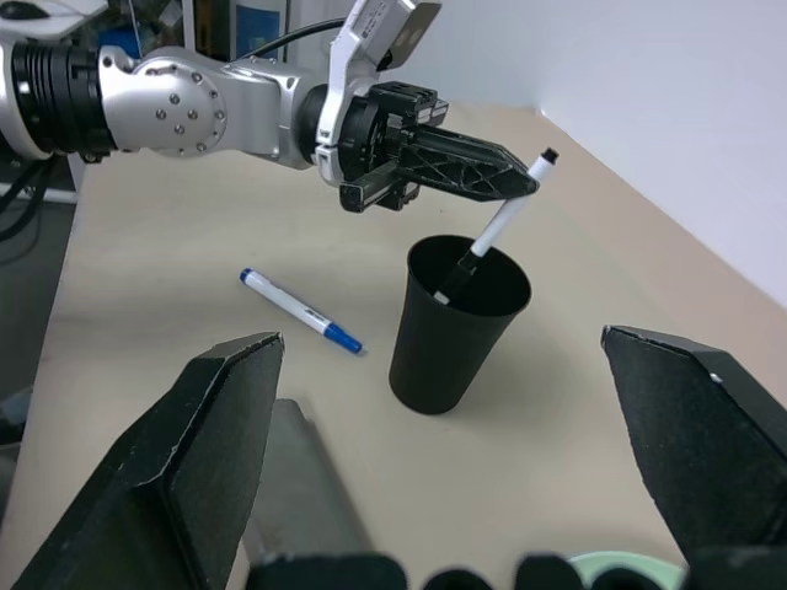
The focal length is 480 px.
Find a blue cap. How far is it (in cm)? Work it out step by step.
Position in the image: (335, 332)
Edge pixels: (326, 327), (361, 348)
Apparent size = √((361 - 326)² + (348 - 327)²) = 41 px
Actual size ≈ 3.1 cm
Depth = focal length × actual size / apparent size = 480 × 3.1 / 41 = 36.3 cm
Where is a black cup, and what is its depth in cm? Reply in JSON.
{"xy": [444, 341], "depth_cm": 29.3}
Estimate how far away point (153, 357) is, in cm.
34.1
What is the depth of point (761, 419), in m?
0.064
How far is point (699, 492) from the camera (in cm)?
7.3
